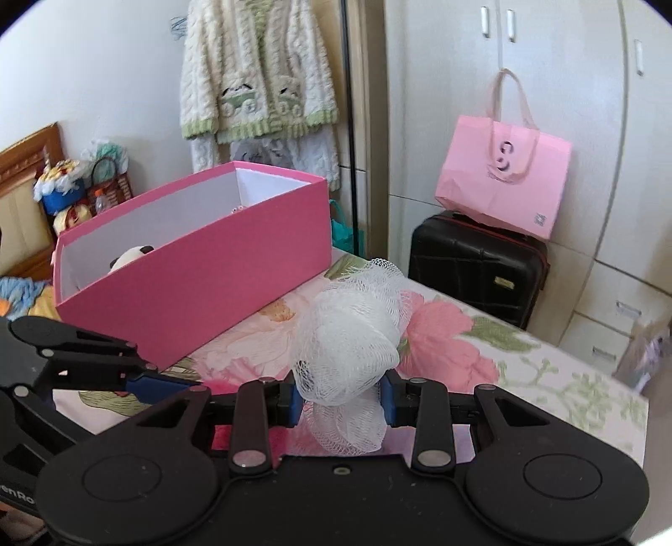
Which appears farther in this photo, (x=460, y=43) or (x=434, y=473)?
(x=460, y=43)

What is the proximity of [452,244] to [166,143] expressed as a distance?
1.39 m

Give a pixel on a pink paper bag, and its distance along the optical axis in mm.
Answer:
(504, 185), 634 mm

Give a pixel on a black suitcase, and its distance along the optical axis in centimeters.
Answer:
(479, 265), 68.8 centimeters

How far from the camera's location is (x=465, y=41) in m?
0.58

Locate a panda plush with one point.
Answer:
[132, 256]

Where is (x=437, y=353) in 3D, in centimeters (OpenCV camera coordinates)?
(8.5, 4.8, 26.1)

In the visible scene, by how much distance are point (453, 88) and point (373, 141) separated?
1.474ft

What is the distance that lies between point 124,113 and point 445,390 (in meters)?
1.63

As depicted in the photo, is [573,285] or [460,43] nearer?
[460,43]

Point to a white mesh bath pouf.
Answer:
(349, 336)

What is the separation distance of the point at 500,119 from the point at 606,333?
0.72 m

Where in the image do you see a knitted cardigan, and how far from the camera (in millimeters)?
[256, 76], 796 millimeters

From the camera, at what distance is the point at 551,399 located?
8.17 inches

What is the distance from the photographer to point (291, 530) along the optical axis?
0.127 feet

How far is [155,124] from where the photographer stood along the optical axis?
3.742ft

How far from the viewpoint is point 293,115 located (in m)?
0.96

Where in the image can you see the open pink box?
(202, 273)

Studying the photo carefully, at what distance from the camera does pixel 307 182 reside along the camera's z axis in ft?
1.07

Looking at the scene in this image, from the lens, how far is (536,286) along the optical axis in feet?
2.11

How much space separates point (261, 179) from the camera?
392mm

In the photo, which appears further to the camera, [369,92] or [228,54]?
[369,92]

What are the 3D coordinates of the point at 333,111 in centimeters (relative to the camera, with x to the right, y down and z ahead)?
(-2.4, -66.2, 97.3)
